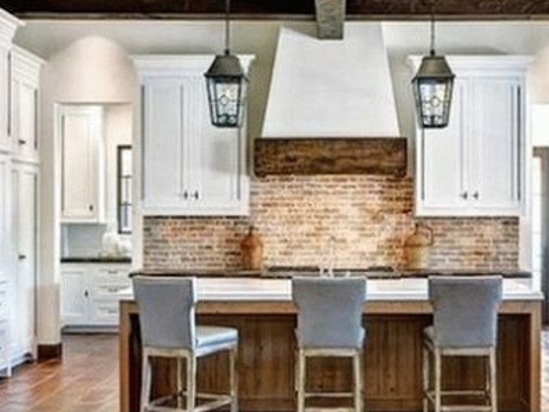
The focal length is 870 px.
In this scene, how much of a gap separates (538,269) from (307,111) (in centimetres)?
430

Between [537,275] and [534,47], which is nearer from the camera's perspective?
[534,47]

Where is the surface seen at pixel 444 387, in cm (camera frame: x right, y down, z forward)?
(113, 121, 571)

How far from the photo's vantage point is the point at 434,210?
26.2 ft

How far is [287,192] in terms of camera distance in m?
8.38

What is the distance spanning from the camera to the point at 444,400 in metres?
5.67

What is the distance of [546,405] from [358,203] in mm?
2949

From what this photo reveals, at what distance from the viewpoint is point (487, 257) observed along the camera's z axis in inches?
324

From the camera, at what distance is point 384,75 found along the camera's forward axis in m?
7.96

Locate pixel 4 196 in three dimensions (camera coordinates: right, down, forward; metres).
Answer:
(-2.18, -0.08, 7.28)

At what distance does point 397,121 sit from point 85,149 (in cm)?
422

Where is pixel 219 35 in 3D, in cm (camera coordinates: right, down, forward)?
(-52, -166, 849)

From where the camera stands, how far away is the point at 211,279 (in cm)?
670

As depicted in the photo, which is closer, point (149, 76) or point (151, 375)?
point (151, 375)

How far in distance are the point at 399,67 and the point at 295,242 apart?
6.44 ft

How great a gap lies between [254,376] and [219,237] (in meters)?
2.80

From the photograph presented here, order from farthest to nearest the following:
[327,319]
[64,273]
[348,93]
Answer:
1. [64,273]
2. [348,93]
3. [327,319]

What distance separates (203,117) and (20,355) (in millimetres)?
2654

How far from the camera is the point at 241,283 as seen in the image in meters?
6.04

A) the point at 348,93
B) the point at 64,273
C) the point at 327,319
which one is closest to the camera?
the point at 327,319

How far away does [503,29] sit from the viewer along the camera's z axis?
27.0 ft

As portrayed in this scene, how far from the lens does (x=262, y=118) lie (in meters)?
8.39

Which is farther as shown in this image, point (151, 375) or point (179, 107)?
point (179, 107)
